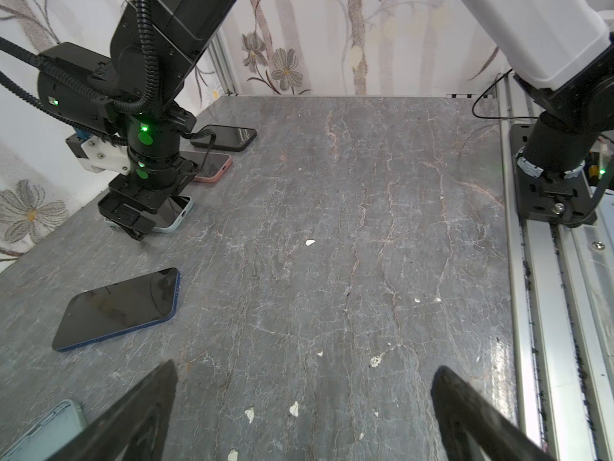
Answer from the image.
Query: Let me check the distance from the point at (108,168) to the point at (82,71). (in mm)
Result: Approx. 129 millimetres.
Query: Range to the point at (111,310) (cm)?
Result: Approx. 32 centimetres.
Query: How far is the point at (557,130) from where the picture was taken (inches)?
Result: Approx. 12 inches.
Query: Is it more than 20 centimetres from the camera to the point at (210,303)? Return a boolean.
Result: True
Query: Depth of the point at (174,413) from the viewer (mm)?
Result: Approx. 244 millimetres.
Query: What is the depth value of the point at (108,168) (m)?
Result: Approx. 0.34 metres.
